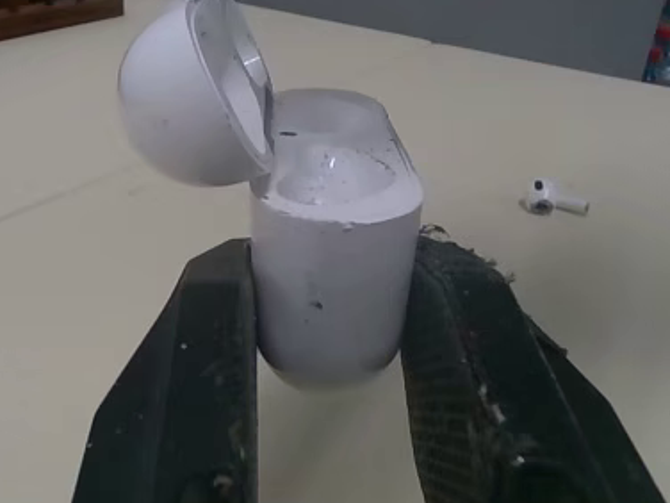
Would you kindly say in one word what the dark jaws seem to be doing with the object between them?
Gripping
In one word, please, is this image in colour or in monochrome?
Colour
Is the surface at (109,177) further away from the camera than the surface at (522,396)? Yes or no?
yes
Distance from camera to the surface at (669,295): does it exceed 0.13 meters? Yes or no?
yes
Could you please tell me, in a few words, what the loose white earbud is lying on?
On a pale, cream-coloured surface
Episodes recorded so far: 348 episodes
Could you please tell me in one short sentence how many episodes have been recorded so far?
So far, 348 episodes have been recorded.
What's the z-distance of the surface at (319,300) from the camera (metres)?
0.082 meters
How much depth separates the white earbud case seen at (325,248) from the surface at (50,254) (metres)?
0.194 meters
